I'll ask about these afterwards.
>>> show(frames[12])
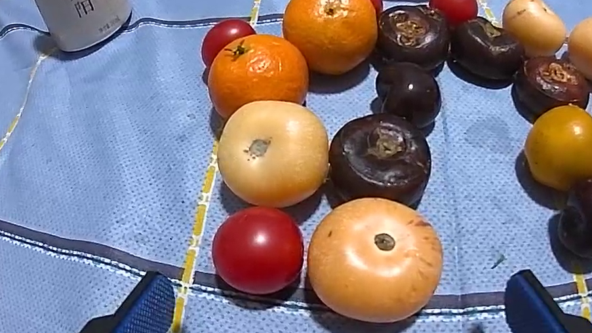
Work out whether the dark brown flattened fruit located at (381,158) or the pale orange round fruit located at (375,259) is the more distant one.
The dark brown flattened fruit.

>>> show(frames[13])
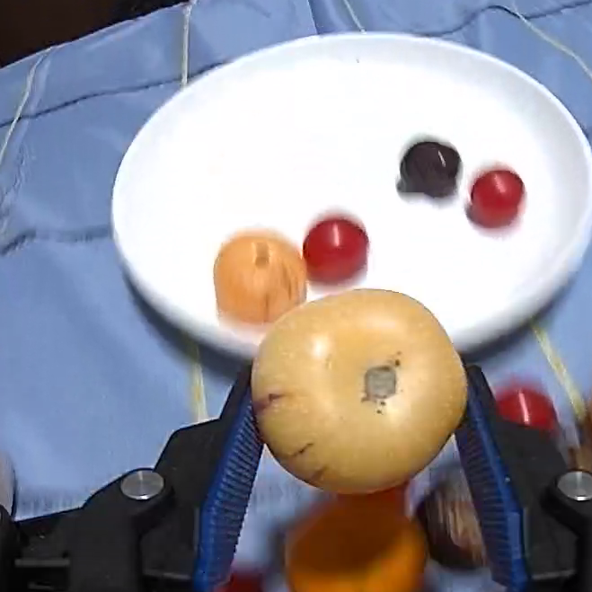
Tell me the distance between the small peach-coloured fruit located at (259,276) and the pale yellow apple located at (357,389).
14.0 cm.

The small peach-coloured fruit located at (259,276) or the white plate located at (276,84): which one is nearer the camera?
The small peach-coloured fruit.

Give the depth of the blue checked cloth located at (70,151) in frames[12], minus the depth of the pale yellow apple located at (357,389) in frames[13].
8.5 cm.

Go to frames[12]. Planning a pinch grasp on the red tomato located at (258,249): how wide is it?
3.1 cm.

